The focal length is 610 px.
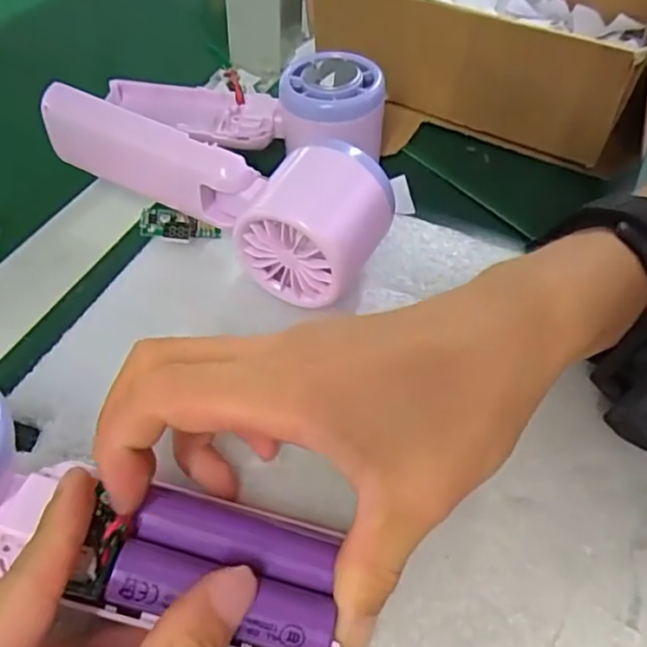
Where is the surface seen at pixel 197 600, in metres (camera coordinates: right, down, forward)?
(-0.033, 0.073, 0.162)

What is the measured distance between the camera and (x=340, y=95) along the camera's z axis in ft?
1.036

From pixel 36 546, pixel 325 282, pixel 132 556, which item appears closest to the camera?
pixel 36 546

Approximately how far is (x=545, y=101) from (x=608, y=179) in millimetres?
61

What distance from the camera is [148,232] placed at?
30.2 cm

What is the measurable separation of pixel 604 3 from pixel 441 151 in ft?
0.823

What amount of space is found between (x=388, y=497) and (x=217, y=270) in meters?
0.155

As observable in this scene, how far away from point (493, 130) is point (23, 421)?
31.0 cm

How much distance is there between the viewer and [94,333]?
0.861 feet

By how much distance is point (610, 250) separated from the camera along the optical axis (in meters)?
0.212

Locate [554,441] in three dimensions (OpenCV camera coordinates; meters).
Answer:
(0.091, 0.047, 0.241)

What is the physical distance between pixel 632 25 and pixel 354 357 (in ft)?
1.393

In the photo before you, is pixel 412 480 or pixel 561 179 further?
pixel 561 179

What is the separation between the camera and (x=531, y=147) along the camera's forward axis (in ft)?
1.241

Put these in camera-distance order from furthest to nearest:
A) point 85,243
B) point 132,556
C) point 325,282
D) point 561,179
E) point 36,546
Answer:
point 561,179
point 85,243
point 325,282
point 132,556
point 36,546

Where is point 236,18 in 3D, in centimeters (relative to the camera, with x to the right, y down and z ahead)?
(-6.0, -20.9, 41.9)

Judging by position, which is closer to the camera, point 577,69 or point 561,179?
point 577,69

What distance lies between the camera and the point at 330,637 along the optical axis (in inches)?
7.13

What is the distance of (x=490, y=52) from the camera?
0.352 meters

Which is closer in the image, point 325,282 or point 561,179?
point 325,282

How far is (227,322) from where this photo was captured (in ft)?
0.906

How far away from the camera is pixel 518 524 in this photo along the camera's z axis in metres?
0.218

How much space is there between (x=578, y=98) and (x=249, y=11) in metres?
0.222
